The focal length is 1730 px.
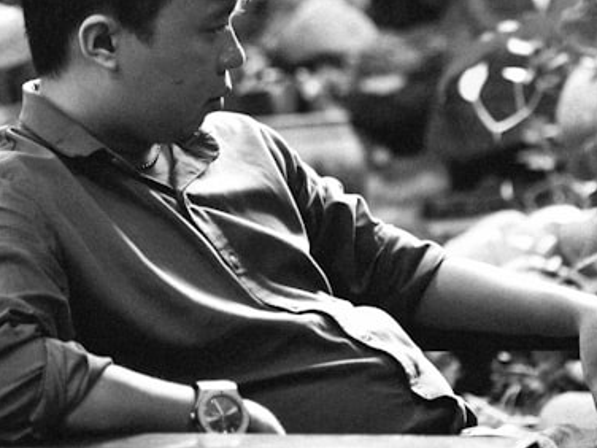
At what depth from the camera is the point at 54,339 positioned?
1670 millimetres

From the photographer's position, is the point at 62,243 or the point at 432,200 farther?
the point at 432,200

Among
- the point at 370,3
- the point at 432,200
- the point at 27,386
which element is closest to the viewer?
the point at 27,386

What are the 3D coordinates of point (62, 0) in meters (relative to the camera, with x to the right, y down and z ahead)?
(-0.25, -0.24, 1.84)

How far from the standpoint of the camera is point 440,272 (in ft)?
6.97

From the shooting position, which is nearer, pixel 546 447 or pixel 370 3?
pixel 546 447

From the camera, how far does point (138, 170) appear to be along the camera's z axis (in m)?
1.89

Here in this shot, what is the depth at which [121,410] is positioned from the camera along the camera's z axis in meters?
1.66

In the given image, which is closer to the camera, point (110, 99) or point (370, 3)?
point (110, 99)

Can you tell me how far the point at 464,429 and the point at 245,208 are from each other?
0.35 m

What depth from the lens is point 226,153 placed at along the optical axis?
6.74 feet

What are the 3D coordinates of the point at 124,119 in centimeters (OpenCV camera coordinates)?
(-19, -11, 186)

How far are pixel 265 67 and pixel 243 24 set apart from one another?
0.53 metres

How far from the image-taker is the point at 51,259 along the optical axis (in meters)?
1.73

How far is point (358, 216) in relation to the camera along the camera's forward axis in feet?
7.18

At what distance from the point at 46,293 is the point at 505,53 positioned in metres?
4.77

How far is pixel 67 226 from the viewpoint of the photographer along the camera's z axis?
178cm

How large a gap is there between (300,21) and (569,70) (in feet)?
11.8

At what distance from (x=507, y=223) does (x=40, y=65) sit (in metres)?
2.35

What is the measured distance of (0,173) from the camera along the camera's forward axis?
179cm

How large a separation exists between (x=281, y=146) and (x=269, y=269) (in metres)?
0.23

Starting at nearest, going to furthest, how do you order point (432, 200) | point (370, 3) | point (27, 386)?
point (27, 386), point (432, 200), point (370, 3)

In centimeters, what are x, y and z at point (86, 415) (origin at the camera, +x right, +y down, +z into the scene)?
(-20, 18, 164)
